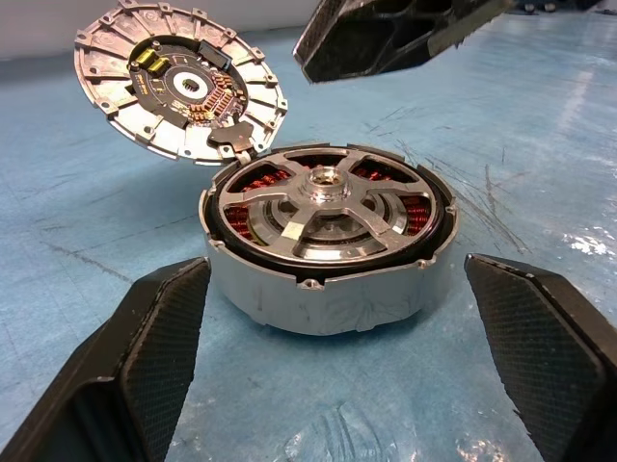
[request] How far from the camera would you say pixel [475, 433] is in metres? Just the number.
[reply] 0.11
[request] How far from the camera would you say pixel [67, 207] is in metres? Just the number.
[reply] 0.19
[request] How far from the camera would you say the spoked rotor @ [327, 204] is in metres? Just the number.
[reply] 0.14
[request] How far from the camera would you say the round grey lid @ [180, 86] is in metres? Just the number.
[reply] 0.17
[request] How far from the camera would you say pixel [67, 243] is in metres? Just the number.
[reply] 0.17
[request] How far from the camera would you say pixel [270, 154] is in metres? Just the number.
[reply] 0.18
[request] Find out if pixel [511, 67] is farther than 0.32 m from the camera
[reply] yes
